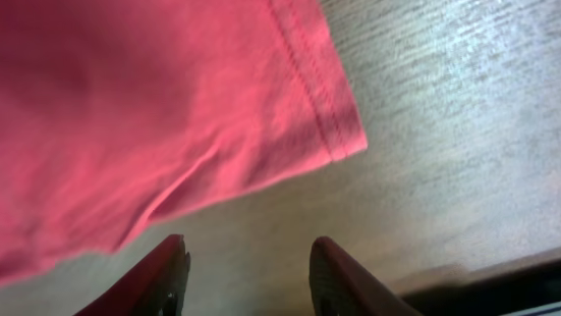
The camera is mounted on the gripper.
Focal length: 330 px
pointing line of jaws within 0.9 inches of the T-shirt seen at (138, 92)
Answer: No
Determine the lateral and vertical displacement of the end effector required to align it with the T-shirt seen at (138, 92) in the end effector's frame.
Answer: Left 4.2 centimetres, then up 3.2 centimetres
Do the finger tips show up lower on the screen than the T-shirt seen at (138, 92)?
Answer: Yes
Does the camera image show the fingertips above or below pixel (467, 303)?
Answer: Above
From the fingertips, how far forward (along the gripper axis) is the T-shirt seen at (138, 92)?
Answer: 4.9 centimetres
